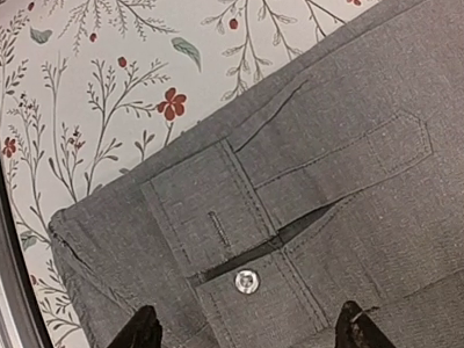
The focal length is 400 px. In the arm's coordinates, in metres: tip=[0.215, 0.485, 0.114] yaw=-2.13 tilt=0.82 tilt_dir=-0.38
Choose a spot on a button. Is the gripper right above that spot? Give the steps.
Button: at (246, 278)
Going straight down, the gripper lands at: (284, 293)
Offset right in the image ≈ -0.019 m
Offset up in the image ≈ 0.008 m
Image right, in the arm's axes = (cos(yaw), sin(yaw)) = (cos(-2.13), sin(-2.13)) = (-0.531, -0.848)
Image up, in the arm's axes = (-sin(yaw), cos(yaw)) = (0.848, -0.531)
Move = offset right · image right + offset up · image up = -0.019 · (-0.531, -0.848) + 0.008 · (0.848, -0.531) = (0.017, 0.012) m
Target = tip + move = (0.215, 0.485) + (0.017, 0.012) = (0.232, 0.497) m
Length of the move = √(0.017² + 0.012²) = 0.021 m
Lined up (within 0.02 m)? 0.021 ≥ 0.02, so no
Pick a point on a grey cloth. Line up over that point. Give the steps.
Grey cloth: at (417, 173)
Going straight down, the gripper lands at: (284, 293)
Offset right in the image ≈ 0.073 m
Offset up in the image ≈ 0.057 m
Image right, in the arm's axes = (cos(yaw), sin(yaw)) = (cos(-2.13), sin(-2.13)) = (-0.531, -0.848)
Image up, in the arm's axes = (-sin(yaw), cos(yaw)) = (0.848, -0.531)
Move = offset right · image right + offset up · image up = 0.073 · (-0.531, -0.848) + 0.057 · (0.848, -0.531) = (0.010, -0.092) m
Target = tip + move = (0.215, 0.485) + (0.010, -0.092) = (0.225, 0.393) m
Length of the move = √(0.010² + (-0.092)²) = 0.093 m
Already lined up (within 0.02 m)? 0.093 ≥ 0.02, so no
